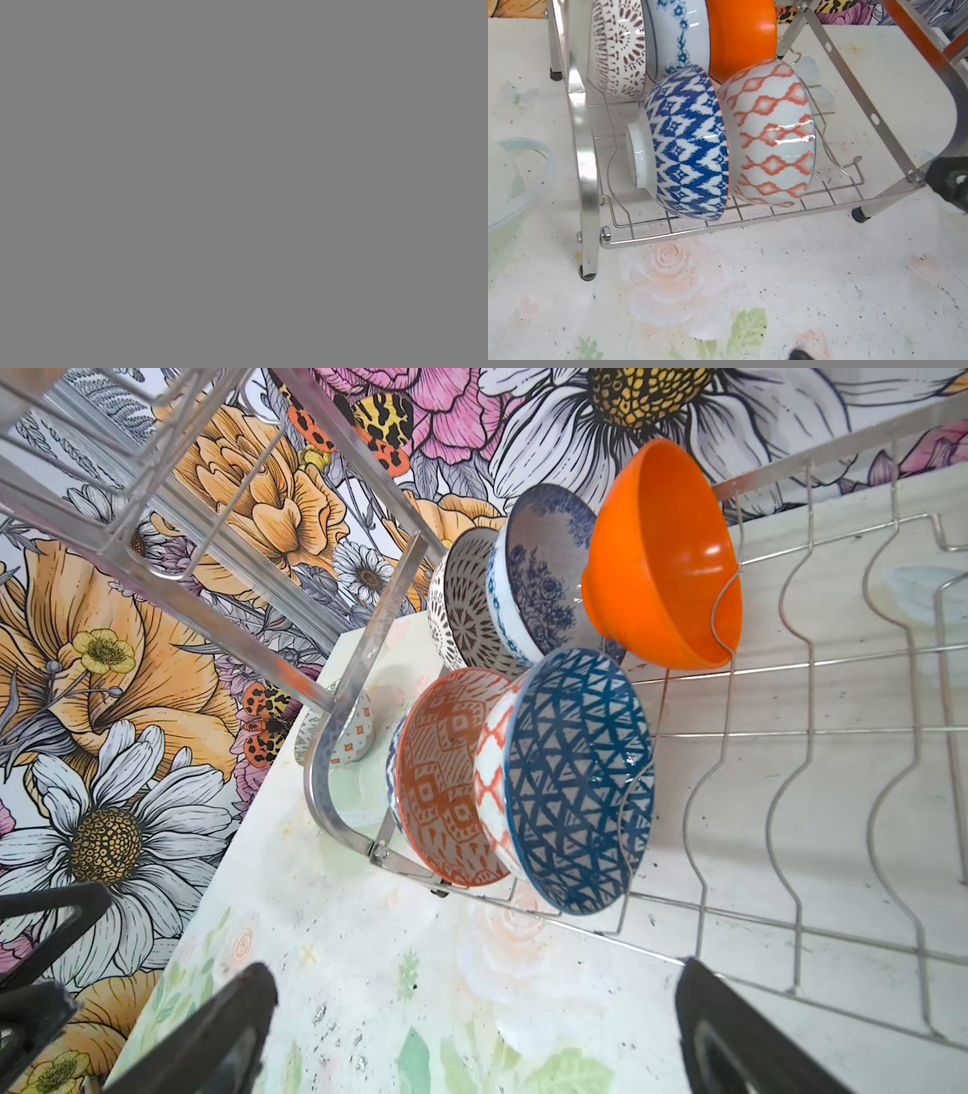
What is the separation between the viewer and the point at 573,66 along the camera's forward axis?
173 mm

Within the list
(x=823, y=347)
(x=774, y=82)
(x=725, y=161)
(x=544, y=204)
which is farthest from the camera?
(x=823, y=347)

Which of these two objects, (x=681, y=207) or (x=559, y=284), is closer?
(x=681, y=207)

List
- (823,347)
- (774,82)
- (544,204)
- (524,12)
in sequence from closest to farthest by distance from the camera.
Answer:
1. (774,82)
2. (544,204)
3. (823,347)
4. (524,12)

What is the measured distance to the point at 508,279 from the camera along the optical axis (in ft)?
0.823

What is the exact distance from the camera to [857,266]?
412mm

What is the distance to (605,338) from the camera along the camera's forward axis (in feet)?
0.878

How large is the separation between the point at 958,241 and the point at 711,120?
38.2 cm

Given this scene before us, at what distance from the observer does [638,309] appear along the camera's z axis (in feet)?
0.951

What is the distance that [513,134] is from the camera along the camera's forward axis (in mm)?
311

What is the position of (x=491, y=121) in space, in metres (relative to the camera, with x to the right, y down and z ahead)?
(-0.250, -0.060, 0.307)

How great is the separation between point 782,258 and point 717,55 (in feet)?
0.657

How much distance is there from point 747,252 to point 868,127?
0.867 feet

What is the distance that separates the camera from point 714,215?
255 millimetres

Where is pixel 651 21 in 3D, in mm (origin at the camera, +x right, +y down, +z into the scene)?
(-66, -127, 283)

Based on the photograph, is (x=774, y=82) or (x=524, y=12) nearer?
(x=774, y=82)

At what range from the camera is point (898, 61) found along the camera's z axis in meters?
0.634

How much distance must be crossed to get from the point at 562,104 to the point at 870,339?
385 mm

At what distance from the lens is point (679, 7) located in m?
0.277

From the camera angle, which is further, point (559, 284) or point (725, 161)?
point (559, 284)

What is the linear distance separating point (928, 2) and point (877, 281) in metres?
0.508

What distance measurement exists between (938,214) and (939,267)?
67 millimetres

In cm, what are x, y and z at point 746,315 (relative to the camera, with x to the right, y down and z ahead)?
(1.3, 11.7, 33.3)
